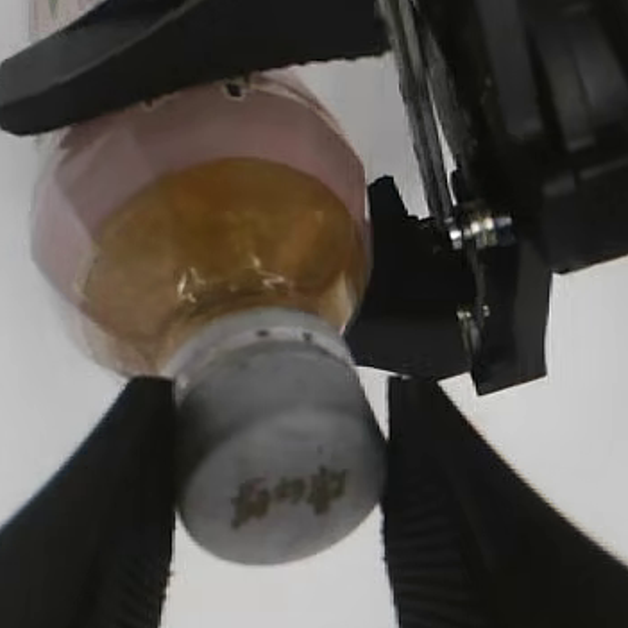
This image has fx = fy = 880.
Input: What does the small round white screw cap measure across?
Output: About 1.0 inches
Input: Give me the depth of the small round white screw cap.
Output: About 4.3 inches
